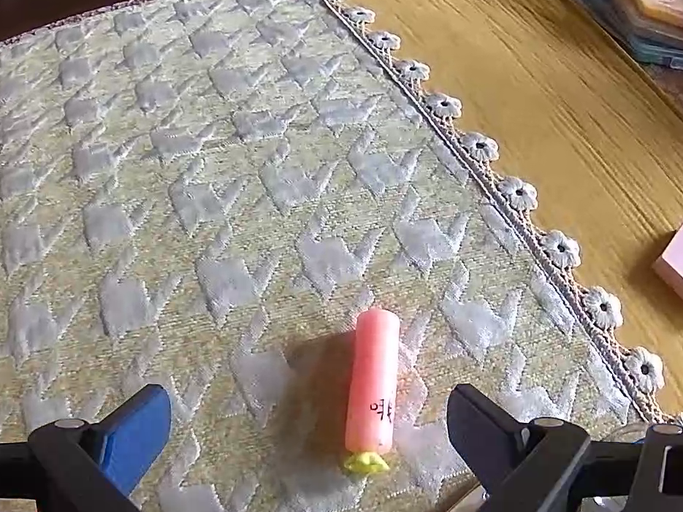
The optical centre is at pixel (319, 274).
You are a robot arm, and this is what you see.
Q: Determine the 3D coordinates of the pink tube in the camera frame, defined as x right, y down, z forward, and express them in cm.
A: (2.5, 2.3, 19.6)
